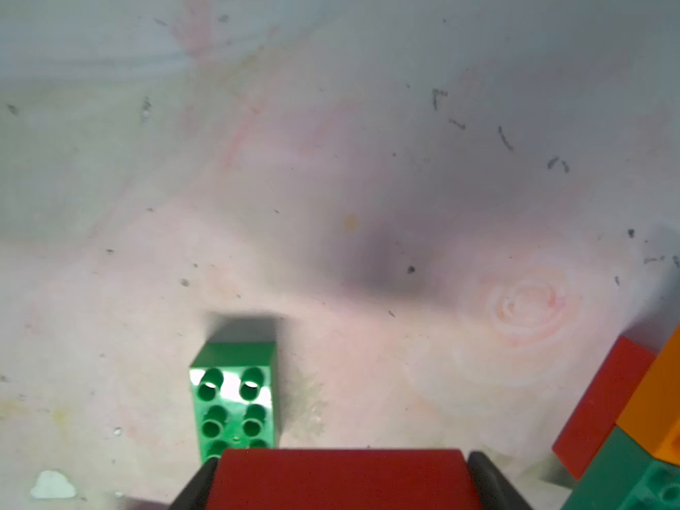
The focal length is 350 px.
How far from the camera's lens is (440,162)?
0.142m

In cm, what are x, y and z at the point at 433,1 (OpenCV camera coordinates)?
(3.3, -8.4, 12.9)

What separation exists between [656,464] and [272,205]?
176 mm

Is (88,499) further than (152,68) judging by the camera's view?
Yes

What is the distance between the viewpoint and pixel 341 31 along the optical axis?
0.130 meters

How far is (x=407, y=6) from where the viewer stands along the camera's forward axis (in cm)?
12.9

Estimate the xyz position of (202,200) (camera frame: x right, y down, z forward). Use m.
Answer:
(-0.055, -0.020, 0.140)

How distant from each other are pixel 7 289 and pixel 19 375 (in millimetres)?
38

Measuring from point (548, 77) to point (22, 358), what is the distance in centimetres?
24.5

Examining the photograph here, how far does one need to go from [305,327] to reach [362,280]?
32 mm

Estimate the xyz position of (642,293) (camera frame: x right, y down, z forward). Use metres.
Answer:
(0.137, 0.016, 0.159)

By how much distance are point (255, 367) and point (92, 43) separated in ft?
0.410

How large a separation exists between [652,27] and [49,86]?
0.223 meters

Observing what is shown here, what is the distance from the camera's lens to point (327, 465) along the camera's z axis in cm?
8.5

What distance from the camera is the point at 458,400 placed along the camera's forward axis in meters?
0.167

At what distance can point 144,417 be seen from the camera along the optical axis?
161mm

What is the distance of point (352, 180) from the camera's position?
0.142 meters

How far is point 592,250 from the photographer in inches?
6.03

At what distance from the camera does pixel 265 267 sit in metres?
0.148

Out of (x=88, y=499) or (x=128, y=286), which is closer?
(x=128, y=286)

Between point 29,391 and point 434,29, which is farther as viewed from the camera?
point 29,391

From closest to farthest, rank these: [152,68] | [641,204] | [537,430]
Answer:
[152,68]
[641,204]
[537,430]

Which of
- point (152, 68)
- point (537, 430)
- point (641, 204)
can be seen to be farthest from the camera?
point (537, 430)
